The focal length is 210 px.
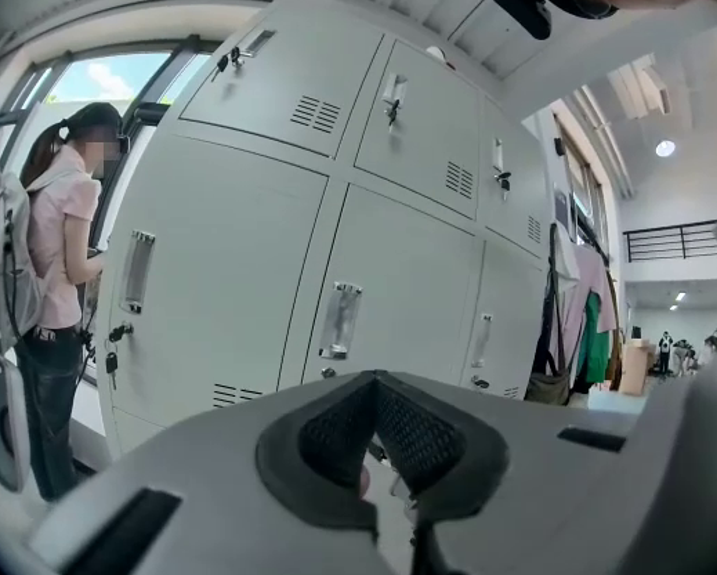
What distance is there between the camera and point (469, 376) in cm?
37.0

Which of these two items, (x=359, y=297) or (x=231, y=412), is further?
(x=359, y=297)

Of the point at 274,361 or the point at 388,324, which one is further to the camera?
the point at 388,324

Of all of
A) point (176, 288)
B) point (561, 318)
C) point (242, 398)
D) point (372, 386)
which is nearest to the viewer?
point (372, 386)

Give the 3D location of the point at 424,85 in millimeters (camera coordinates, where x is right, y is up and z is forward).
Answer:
(141, 443, 325)

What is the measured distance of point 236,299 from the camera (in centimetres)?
24.6

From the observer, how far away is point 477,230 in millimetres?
367

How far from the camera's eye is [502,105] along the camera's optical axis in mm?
411

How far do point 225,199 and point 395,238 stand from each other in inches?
9.74

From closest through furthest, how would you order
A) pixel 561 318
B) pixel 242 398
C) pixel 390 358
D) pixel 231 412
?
pixel 231 412, pixel 242 398, pixel 390 358, pixel 561 318

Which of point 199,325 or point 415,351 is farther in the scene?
point 415,351

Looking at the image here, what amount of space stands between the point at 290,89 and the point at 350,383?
1.352 feet

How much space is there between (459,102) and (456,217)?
313 millimetres

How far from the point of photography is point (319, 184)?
0.273m

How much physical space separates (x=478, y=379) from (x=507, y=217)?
0.368 meters

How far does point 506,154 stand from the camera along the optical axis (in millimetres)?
406

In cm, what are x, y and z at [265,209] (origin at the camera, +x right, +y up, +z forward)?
(-12.3, 10.2, 25.2)

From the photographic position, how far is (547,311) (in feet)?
2.782

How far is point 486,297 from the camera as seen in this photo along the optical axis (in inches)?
14.88

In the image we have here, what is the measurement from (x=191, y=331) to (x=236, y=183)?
0.662 ft

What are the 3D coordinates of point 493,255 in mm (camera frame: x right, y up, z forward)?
(283, 65, 384)

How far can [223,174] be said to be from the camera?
231 millimetres

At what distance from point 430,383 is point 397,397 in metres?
0.021
